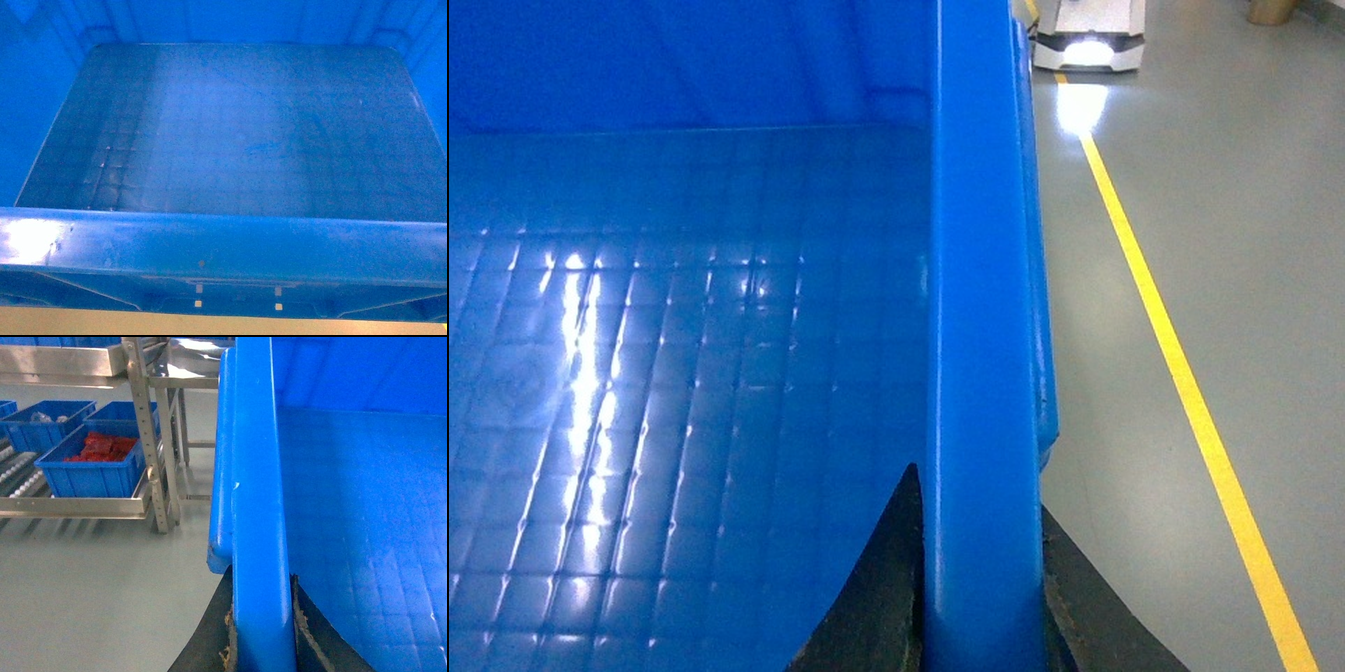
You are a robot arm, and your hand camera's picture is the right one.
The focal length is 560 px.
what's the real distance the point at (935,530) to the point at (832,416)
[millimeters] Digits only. 176
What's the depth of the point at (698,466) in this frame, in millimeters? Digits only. 241
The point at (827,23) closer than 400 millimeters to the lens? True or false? True.
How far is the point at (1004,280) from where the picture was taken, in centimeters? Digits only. 8.7
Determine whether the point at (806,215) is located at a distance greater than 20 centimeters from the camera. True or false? True.
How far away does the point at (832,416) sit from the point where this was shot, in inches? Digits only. 9.7
